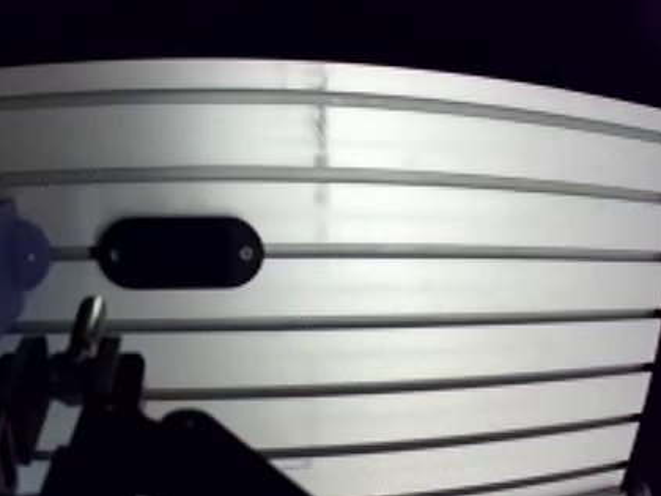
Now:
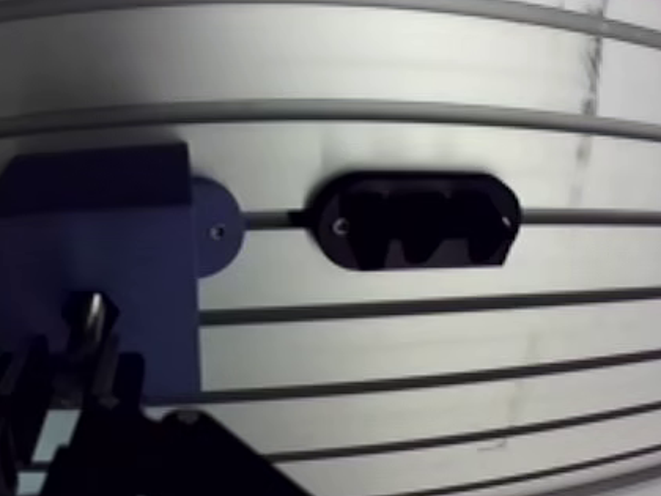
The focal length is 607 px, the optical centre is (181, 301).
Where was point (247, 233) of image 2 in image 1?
[53, 263]
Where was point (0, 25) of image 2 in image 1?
out of view
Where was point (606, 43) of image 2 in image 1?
[329, 110]
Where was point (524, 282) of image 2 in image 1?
[288, 307]
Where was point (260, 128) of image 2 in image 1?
[63, 189]
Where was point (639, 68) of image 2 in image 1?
[369, 126]
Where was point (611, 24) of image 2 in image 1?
[340, 96]
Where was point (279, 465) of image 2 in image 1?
hidden
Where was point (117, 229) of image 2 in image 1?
out of view
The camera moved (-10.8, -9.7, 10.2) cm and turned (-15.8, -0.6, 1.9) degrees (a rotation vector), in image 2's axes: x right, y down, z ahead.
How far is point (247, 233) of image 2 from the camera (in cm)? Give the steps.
Match in image 1: (53, 263)
Lens distortion: small
With the camera's turn undone = (53, 263) rotated by (15.8, 0.6, -1.9) degrees = (48, 92)
Disparity in x = 48 − 247 = -199 px
Pixels from centre = 48 − 181 = -133 px
Depth = (focal length × move right − pixels from centre × move ahead) ÷ disparity = (607 × (-10.8) − (-133) × 10.2) ÷ (-199) = (-6555.6 − (-1356.6)) ÷ (-199) = -5199 ÷ (-199) = 26.1 cm
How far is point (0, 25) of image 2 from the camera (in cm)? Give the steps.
Match in image 1: out of view, so can't triangulate
Depth ≈ 21.8 cm
